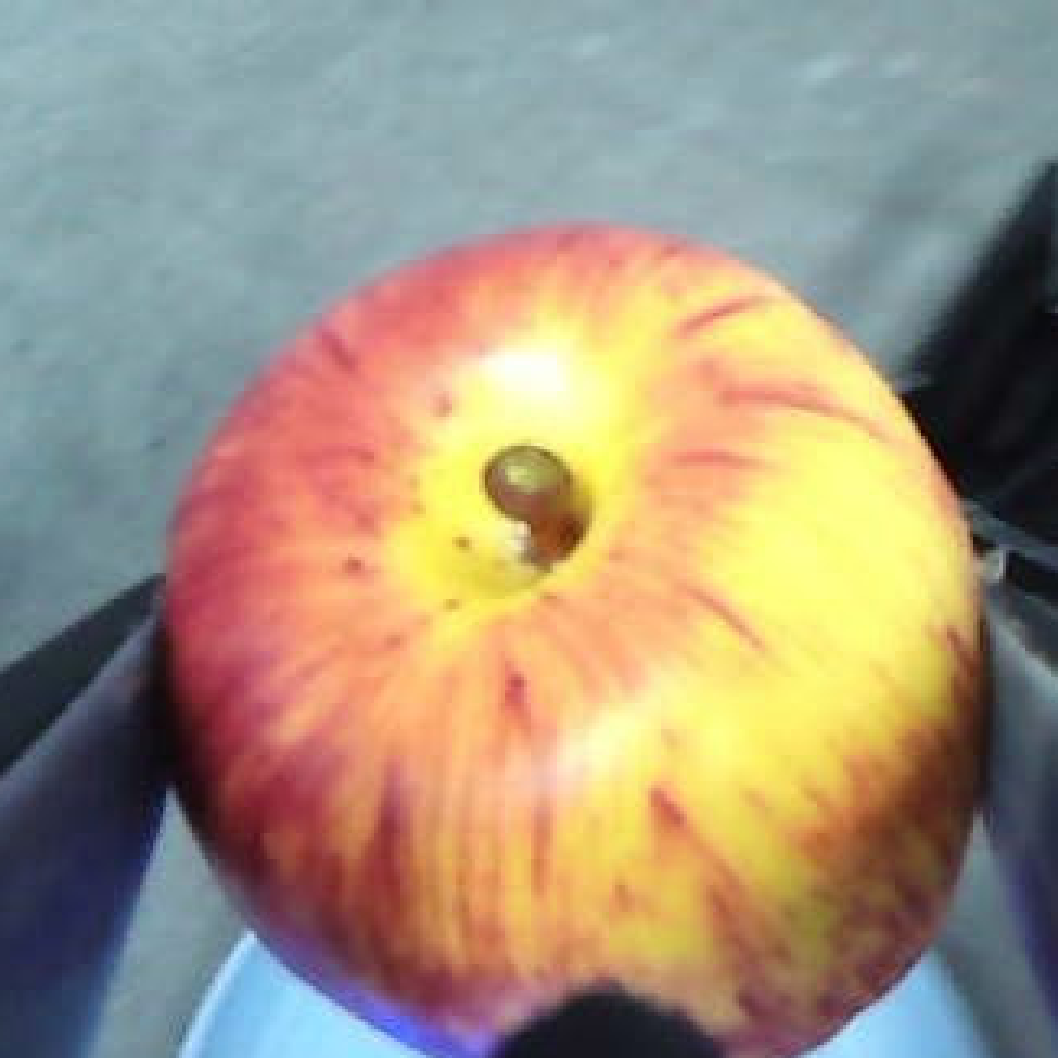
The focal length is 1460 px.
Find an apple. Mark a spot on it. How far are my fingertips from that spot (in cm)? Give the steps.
Where the fingertips would meet: at (581, 617), depth ≈ 13.4 cm
Apple: at (574, 616), depth ≈ 10.5 cm
Forward = object depth − fingertip depth = 10.5 − 13.4 = -2.9 cm
Right of the fingertips ≈ 0.0 cm
Down from the fingertips ≈ -0.6 cm
Straight-line distance = √(forward² + right² + down²) = √((-2.9)² + 0.0² + (-0.6)²) = 3.0 cm
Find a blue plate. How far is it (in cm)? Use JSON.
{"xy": [271, 1046], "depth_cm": 39.1}
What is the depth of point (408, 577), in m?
0.110
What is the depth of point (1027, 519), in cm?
46.4
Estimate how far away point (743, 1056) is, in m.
0.103
